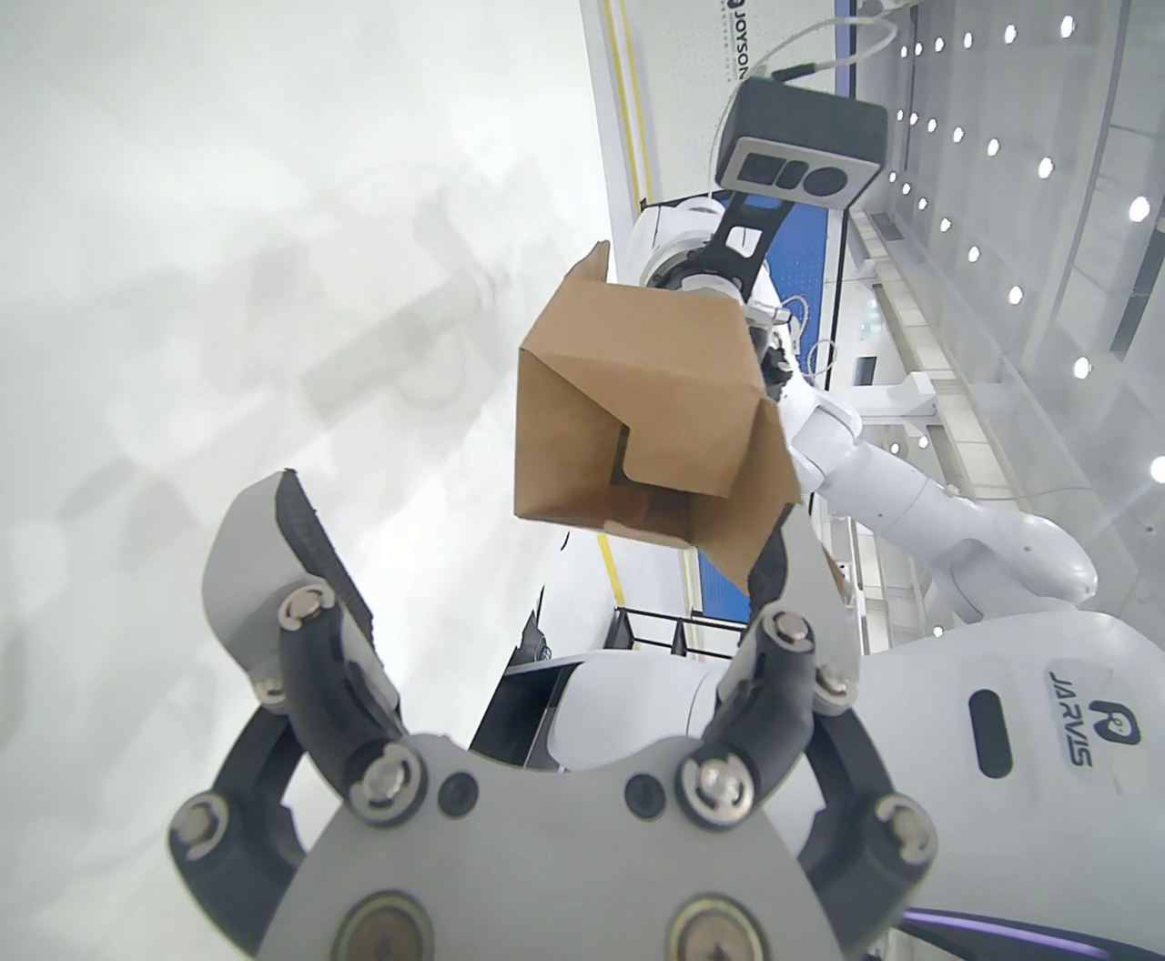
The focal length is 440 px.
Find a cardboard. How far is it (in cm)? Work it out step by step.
Position in the image: (649, 425)
Opposite edges: (519, 364), (788, 454)
Apparent size = sqrt((788 - 519)^2 + (454 - 364)^2) = 284 px
Real size: about 9.1 cm
Depth = focal length * real size / apparent size = 440 * 9.1 / 284 = 14.1 cm
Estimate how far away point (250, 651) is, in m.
0.08
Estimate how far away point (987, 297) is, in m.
4.12
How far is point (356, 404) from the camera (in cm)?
24.7
